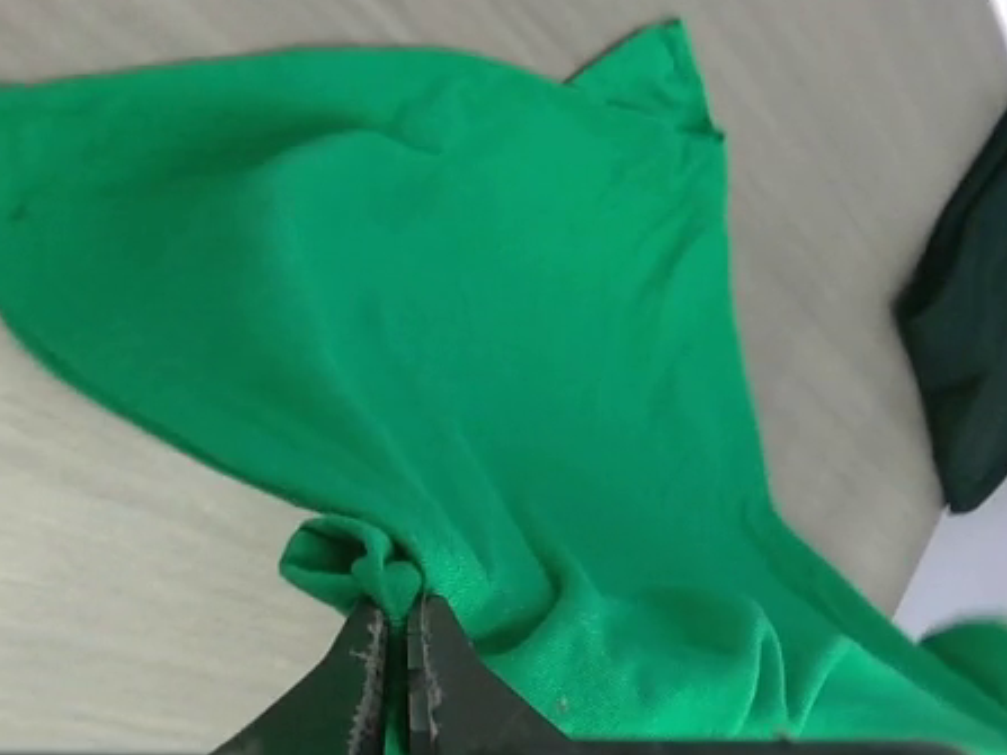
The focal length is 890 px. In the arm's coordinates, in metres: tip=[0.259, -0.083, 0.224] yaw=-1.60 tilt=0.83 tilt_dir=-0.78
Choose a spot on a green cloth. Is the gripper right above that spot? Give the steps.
Green cloth: pixel (408, 287)
Spot straight below the gripper: (46, 396)
Offset right in the picture ≈ 0.150 m
Offset up in the picture ≈ 0.031 m
Picture right, in the arm's axes = (cos(yaw), sin(yaw)) = (cos(-1.60), sin(-1.60)) = (-0.029, -1.000)
Picture up, in the arm's axes = (-sin(yaw), cos(yaw)) = (1.000, -0.029)
Move = offset right × picture right + offset up × picture up = 0.150 × (-0.029, -1.000) + 0.031 × (1.000, -0.029) = (0.027, -0.151) m
New position = tip + move = (0.259, -0.083) + (0.027, -0.151) = (0.286, -0.234) m
Length of the move = √(0.027² + (-0.151)²) = 0.153 m
Lined up (within 0.02 m)? 0.153 ≥ 0.02, so no
